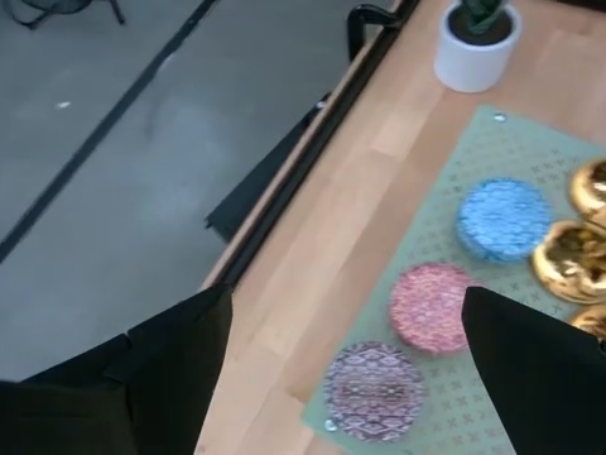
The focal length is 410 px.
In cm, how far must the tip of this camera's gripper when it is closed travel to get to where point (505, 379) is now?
4.1

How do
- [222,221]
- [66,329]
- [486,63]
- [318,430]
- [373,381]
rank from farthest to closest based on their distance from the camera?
[66,329]
[222,221]
[486,63]
[318,430]
[373,381]

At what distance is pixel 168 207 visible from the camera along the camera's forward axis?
5.186ft

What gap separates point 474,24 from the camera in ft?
1.599

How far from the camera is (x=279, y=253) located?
0.501 m

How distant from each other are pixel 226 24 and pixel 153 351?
7.053 feet

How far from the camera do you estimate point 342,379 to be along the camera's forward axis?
0.875 ft

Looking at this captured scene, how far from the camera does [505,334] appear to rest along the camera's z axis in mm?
85

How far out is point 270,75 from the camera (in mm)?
1784

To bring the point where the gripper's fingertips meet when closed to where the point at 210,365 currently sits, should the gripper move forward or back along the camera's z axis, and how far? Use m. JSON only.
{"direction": "back", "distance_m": 0.018}

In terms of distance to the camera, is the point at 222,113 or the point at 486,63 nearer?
the point at 486,63

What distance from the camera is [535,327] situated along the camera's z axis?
0.077 metres

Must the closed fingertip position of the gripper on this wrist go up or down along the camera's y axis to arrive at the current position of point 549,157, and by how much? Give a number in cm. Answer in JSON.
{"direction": "up", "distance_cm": 8.3}

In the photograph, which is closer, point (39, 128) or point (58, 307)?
point (58, 307)

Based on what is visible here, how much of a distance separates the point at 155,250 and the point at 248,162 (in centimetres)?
48.5

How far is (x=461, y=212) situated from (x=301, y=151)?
0.288 m

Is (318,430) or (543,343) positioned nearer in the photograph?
(543,343)

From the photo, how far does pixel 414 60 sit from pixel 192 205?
1.149m

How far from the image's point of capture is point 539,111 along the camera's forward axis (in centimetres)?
53.4

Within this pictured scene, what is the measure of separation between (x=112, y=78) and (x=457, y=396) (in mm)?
2056

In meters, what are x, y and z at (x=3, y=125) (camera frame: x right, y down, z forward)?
(-1.369, -0.464, 1.867)

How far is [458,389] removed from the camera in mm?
292

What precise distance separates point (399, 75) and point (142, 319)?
120.5 cm

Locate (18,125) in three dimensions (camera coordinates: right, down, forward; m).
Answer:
(-1.291, -0.461, 1.855)

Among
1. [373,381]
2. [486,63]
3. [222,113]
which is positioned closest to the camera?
[373,381]

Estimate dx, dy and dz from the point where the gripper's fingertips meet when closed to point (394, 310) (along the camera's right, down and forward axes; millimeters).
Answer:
(52, 37, 171)

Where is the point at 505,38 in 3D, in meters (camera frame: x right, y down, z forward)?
(0.248, -0.231, 0.495)
